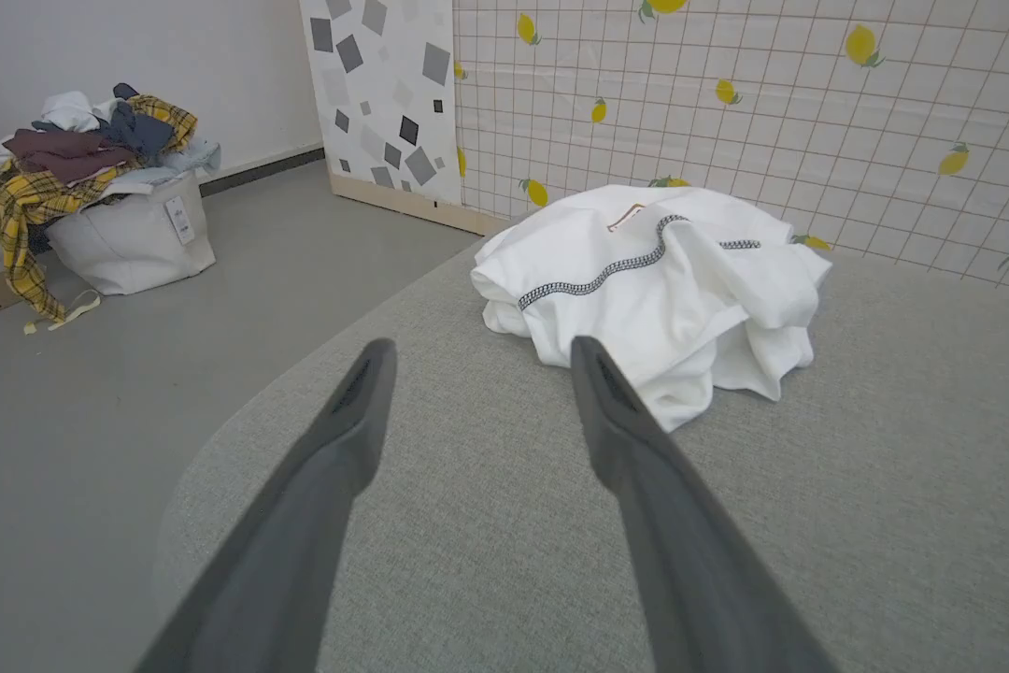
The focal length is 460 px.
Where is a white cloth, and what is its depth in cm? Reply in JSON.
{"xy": [66, 108], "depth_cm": 99.5}
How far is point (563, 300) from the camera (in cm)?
29.1
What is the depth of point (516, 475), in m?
0.24
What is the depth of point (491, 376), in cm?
30.5
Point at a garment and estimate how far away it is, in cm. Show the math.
Pixel: (66, 152)
Opposite edges: (64, 183), (71, 132)
Apparent span = √((71 − 64)² + (183 − 132)²) = 51 px
Physical span ≈ 11.1 cm
Depth = focal length × physical span ÷ apparent span = 460 × 11.1 ÷ 51 = 100.1 cm
